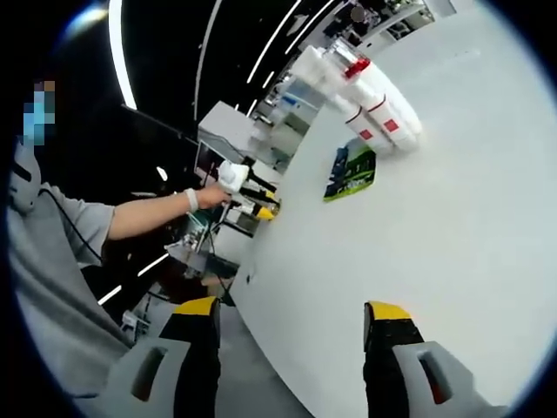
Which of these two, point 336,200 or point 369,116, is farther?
point 336,200

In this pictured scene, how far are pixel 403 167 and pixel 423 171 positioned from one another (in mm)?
33

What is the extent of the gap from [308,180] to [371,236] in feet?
0.910

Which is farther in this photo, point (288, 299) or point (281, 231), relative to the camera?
point (281, 231)

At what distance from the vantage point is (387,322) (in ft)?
0.238

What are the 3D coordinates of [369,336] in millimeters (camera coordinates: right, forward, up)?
(41, 74, -61)

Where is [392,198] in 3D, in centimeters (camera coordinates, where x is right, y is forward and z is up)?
(11.9, 19.2, 2.4)

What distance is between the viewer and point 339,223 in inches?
10.18

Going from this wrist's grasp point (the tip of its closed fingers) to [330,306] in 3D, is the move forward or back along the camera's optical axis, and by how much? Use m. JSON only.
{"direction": "forward", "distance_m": 0.065}

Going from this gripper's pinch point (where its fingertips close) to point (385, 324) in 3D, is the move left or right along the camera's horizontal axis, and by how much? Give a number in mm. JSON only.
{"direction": "right", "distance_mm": 36}

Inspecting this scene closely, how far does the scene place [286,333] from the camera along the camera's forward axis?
0.736 ft

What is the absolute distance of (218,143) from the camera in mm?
705

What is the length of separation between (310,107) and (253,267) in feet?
3.739

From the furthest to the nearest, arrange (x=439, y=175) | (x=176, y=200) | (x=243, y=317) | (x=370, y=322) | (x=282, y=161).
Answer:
1. (x=282, y=161)
2. (x=176, y=200)
3. (x=243, y=317)
4. (x=439, y=175)
5. (x=370, y=322)

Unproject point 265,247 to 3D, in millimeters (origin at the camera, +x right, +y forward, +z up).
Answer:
(-64, 465, -76)

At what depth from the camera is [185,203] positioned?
1.424ft

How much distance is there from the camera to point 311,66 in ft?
0.587

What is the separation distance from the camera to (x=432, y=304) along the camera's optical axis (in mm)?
99

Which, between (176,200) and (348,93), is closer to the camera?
(348,93)

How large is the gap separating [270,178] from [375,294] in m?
2.186

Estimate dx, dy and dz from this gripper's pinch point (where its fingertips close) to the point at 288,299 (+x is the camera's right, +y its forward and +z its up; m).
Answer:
(-0.014, 0.140, -0.071)

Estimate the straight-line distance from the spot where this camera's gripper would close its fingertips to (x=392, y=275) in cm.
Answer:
8.6

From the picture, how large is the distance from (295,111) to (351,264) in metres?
2.992

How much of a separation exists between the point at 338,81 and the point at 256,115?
226.75 inches

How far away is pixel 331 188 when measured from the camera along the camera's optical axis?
321 mm

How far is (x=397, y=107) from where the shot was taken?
0.518ft

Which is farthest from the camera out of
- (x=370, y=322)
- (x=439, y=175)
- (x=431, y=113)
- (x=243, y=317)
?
(x=243, y=317)
